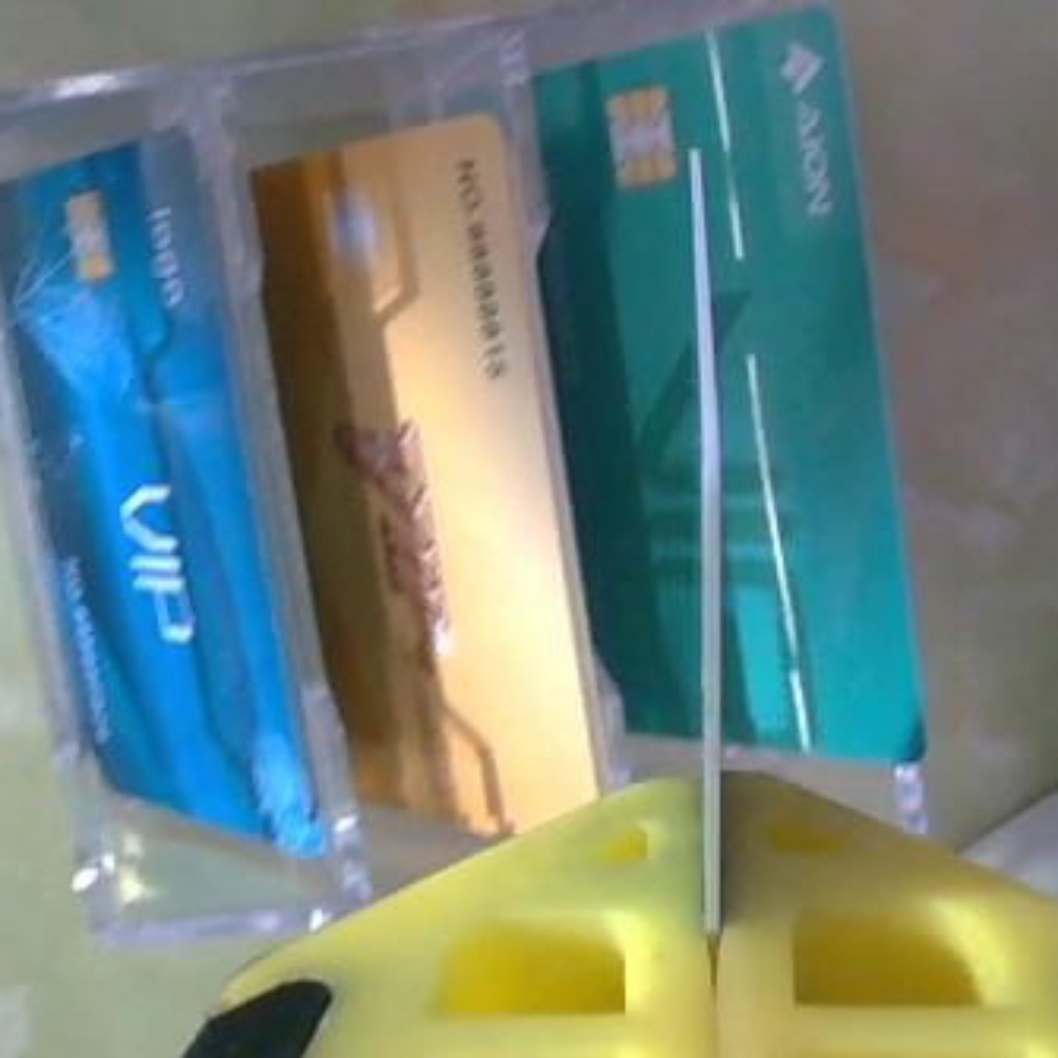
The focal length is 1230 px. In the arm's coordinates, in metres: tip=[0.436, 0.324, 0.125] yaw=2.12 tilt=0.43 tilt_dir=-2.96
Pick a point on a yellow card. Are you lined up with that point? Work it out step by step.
Yellow card: pixel (399, 282)
Spot straight below the gripper: (625, 637)
Error right in the image ≈ -0.026 m
Error up in the image ≈ 0.044 m
Image right, in the arm's axes = (cos(yaw), sin(yaw)) = (cos(2.12), sin(2.12)) = (-0.522, 0.853)
Image up, in the arm's axes = (-sin(yaw), cos(yaw)) = (-0.853, -0.522)
Move = error right * image right + error up * image up = -0.026 * (-0.522, 0.853) + 0.044 * (-0.853, -0.522) = (-0.024, -0.045) m
Goal = tip + move = (0.436, 0.324) + (-0.024, -0.045) = (0.412, 0.279) m
Length of the move = sqrt((-0.024)^2 + (-0.045)^2) = 0.051 m
Lined up (within 0.02 m)? 0.051 >= 0.02, so no
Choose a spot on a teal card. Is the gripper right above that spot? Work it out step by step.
Teal card: pixel (756, 93)
Spot straight below the gripper: (625, 637)
Error right in the image ≈ 0.014 m
Error up in the image ≈ 0.064 m
Image right, in the arm's axes = (cos(yaw), sin(yaw)) = (cos(2.12), sin(2.12)) = (-0.522, 0.853)
Image up, in the arm's axes = (-sin(yaw), cos(yaw)) = (-0.853, -0.522)
Move = error right * image right + error up * image up = 0.014 * (-0.522, 0.853) + 0.064 * (-0.853, -0.522) = (-0.062, -0.021) m
Goal = tip + move = (0.436, 0.324) + (-0.062, -0.021) = (0.374, 0.303) m
Length of the move = sqrt((-0.062)^2 + (-0.021)^2) = 0.065 m
Lined up (within 0.02 m)? 0.065 >= 0.02, so no
